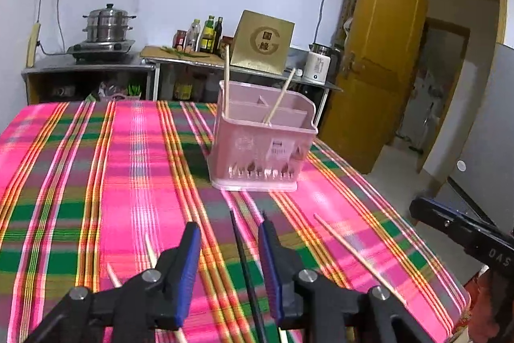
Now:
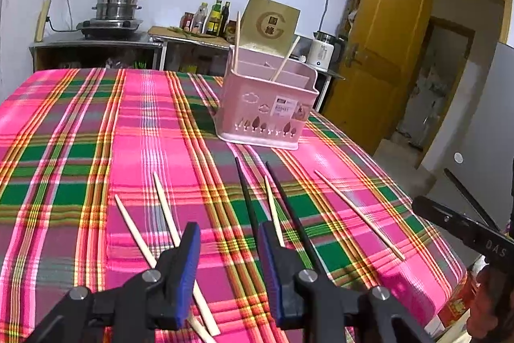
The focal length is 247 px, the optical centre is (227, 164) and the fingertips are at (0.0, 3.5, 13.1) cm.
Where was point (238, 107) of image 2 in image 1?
[231, 153]
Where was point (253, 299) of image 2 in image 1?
out of view
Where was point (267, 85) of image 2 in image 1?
[261, 129]
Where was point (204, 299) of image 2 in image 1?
out of view
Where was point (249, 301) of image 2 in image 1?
out of view
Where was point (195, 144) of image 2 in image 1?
[188, 196]
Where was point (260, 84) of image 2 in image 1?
[253, 129]
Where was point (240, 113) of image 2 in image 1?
[233, 159]
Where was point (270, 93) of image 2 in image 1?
[265, 136]
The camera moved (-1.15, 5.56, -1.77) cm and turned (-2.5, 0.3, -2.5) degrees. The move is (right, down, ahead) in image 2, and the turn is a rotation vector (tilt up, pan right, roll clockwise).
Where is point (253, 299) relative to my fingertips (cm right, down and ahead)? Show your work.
In image 1: out of view, so can't triangulate
Depth ≈ 18.5 cm
Right of the camera ≈ 2.2 cm
Down from the camera ≈ 11.3 cm
From the fingertips = (right, down, depth) − fingertips = (2.2, 11.3, 18.5) − (0.0, 3.5, 13.1) = (2.2, 7.8, 5.4) cm
Is that point where the fingertips would close? no
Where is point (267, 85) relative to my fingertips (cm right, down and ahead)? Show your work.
In image 1: (261, 129)
Lens distortion: too large to triangulate
Depth ≈ 34.3 cm
Right of the camera ≈ 5.8 cm
Down from the camera ≈ -11.6 cm
From the fingertips = (right, down, depth) − fingertips = (5.8, -11.6, 34.3) − (0.0, 3.5, 13.1) = (5.8, -15.1, 21.2) cm
Is that point where the fingertips would close? no
